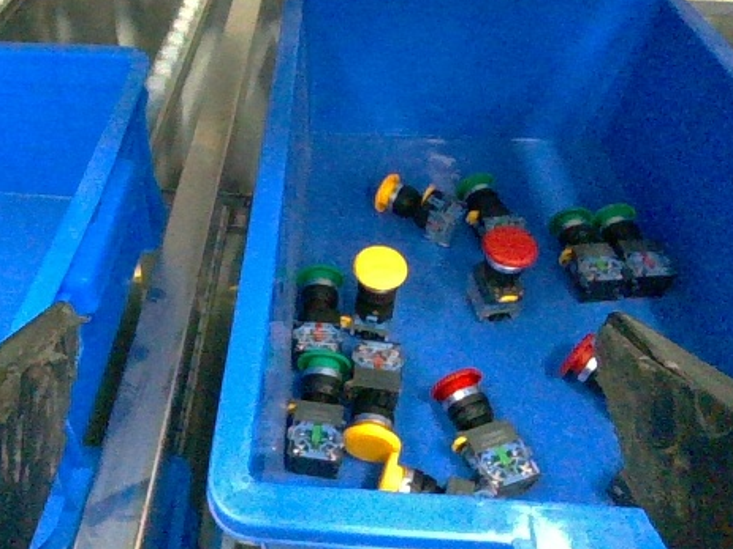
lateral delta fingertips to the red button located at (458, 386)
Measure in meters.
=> 0.112 m to the right.
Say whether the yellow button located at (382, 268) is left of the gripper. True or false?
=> False.
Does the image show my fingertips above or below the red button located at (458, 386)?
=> Above.
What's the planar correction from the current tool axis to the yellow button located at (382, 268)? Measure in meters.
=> 0.064 m to the right, 0.205 m down.
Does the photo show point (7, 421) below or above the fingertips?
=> Below.
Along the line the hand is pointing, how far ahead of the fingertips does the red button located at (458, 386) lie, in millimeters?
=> 223 mm.
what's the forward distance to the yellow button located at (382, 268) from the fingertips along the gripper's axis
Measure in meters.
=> 0.282 m.
